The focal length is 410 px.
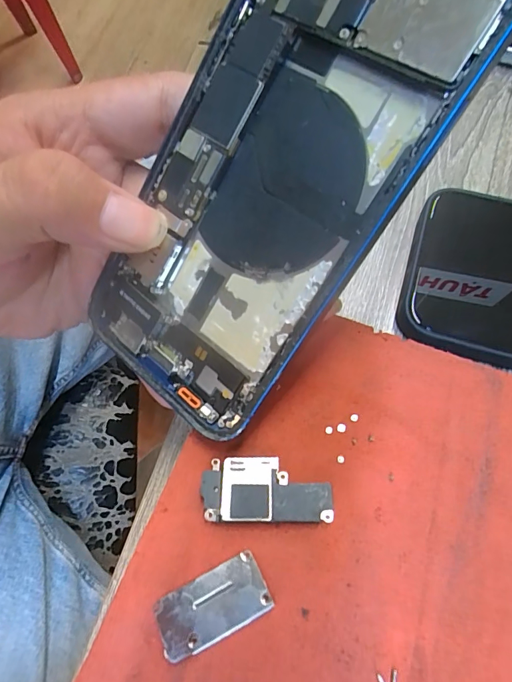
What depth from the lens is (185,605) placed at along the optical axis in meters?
0.115

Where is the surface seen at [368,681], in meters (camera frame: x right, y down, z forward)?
(0.029, 0.088, 0.107)

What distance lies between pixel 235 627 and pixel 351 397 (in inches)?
2.86

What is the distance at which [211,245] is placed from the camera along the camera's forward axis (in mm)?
128

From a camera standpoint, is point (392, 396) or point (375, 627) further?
point (392, 396)

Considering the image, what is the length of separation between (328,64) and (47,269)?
12.3 centimetres

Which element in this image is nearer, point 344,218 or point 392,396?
point 344,218

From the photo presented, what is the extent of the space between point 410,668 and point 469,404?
0.245 feet

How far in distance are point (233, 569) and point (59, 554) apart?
1.034 ft

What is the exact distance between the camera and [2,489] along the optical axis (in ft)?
1.204

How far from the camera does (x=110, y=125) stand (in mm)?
131

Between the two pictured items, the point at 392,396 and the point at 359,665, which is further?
the point at 392,396

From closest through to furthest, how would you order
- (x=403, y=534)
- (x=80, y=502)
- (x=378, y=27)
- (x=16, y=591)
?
(x=378, y=27)
(x=403, y=534)
(x=16, y=591)
(x=80, y=502)

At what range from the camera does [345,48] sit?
0.104 m

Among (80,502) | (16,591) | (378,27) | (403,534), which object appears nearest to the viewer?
(378,27)

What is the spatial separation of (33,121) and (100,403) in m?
0.389

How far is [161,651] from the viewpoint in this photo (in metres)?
0.112

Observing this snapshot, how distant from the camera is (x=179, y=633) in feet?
0.366

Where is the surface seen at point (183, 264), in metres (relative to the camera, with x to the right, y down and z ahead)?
(-0.023, -0.024, 0.132)

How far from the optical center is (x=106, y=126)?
13.1 centimetres

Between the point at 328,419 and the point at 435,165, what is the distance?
15.6 cm

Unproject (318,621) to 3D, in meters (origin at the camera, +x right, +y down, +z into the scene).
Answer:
(0.017, 0.076, 0.113)

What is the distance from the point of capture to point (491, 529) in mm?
119
